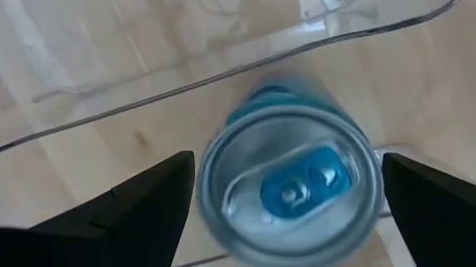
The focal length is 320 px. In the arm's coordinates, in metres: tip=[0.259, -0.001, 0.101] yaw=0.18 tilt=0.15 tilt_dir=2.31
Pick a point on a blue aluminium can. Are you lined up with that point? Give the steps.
Blue aluminium can: at (290, 193)
Going straight down, the gripper lands at: (291, 160)
Gap right in the image ≈ 0.000 m
Gap up in the image ≈ 0.000 m
Image right, in the arm's axes = (cos(yaw), sin(yaw)) = (cos(0.18), sin(0.18)) = (0.984, 0.179)
Image up, in the arm's axes = (-sin(yaw), cos(yaw)) = (-0.179, 0.984)
Move = gap right · image right + gap up · image up = 0.000 · (0.984, 0.179) + 0.000 · (-0.179, 0.984) = (0.000, 0.000) m
Goal = tip + move = (0.259, -0.001) + (0.000, 0.000) = (0.259, -0.001) m
Distance to move = √(0.000² + 0.000²) = 0.000 m
Lined up (within 0.02 m)? 0.000 < 0.02, so yes
